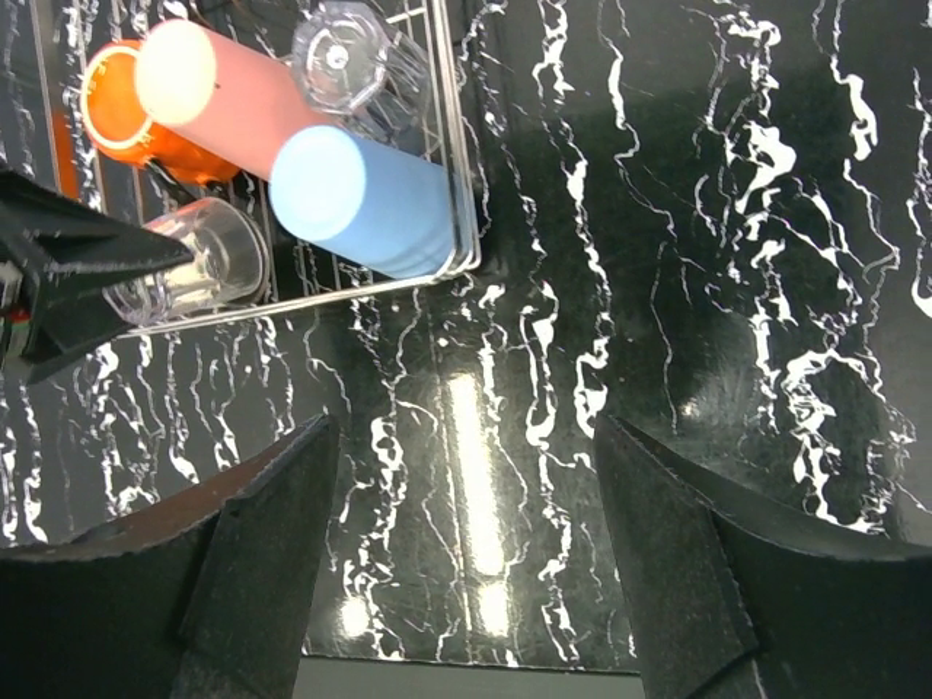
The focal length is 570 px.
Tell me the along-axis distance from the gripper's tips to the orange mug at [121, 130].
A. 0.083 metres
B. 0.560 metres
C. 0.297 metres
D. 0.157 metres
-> C
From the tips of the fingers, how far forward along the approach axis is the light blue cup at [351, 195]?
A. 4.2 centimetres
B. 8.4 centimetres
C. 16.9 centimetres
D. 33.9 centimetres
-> C
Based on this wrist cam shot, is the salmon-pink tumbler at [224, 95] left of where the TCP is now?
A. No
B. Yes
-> B
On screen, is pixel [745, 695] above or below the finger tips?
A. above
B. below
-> B
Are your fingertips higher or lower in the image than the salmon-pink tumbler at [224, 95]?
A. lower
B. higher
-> A
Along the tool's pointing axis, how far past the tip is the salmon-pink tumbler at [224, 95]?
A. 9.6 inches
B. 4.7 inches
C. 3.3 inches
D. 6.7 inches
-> A
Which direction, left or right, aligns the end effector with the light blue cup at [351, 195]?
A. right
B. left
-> B
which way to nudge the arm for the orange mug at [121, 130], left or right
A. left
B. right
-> A
